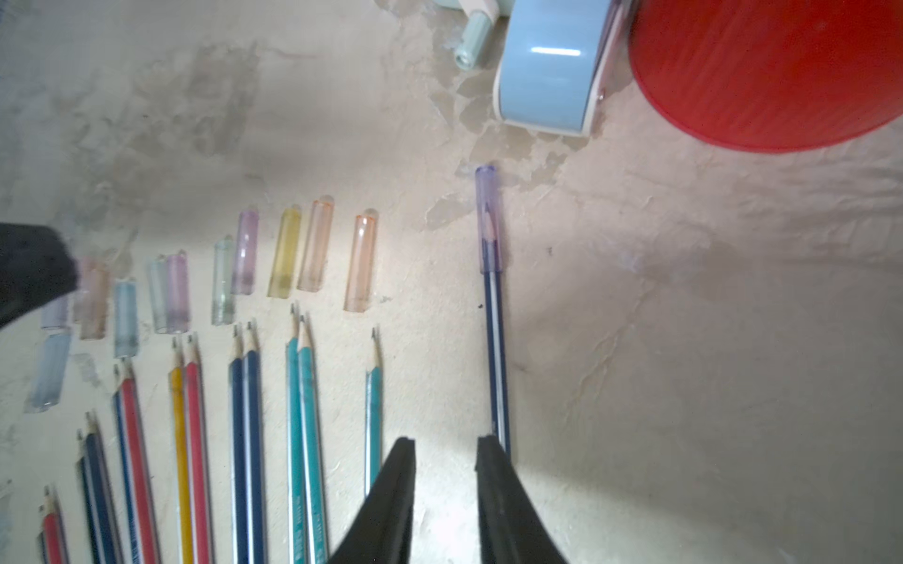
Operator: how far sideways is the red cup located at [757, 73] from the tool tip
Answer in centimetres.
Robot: 9.4 centimetres to the right
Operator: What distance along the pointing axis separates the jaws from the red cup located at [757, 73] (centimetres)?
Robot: ~5.1 centimetres
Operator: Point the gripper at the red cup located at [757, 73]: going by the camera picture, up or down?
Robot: Up
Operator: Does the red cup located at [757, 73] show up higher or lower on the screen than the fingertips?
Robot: Higher
